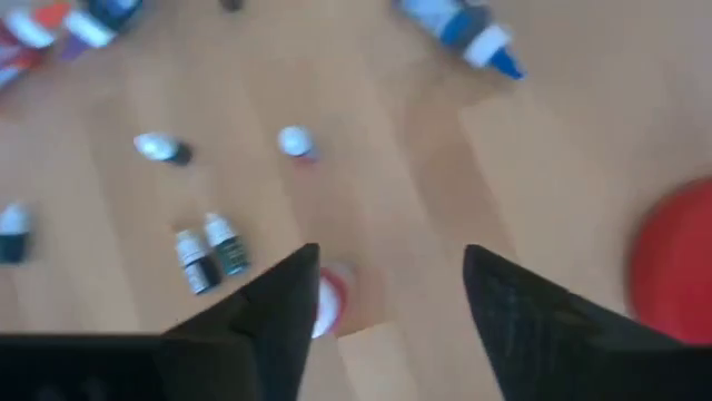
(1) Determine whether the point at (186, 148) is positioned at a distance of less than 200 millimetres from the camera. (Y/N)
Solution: N
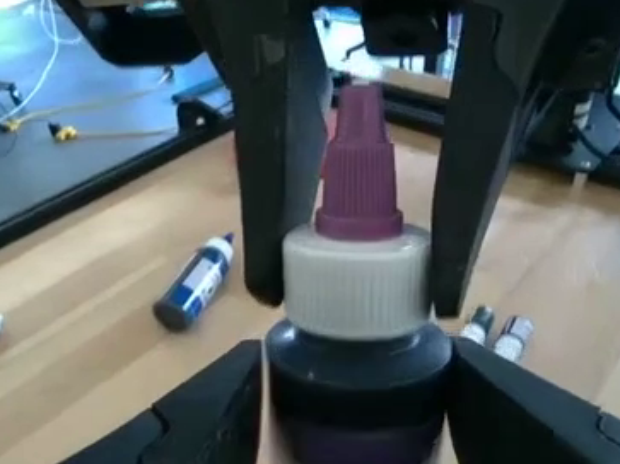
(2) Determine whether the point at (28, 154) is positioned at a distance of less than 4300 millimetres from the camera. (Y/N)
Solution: Y
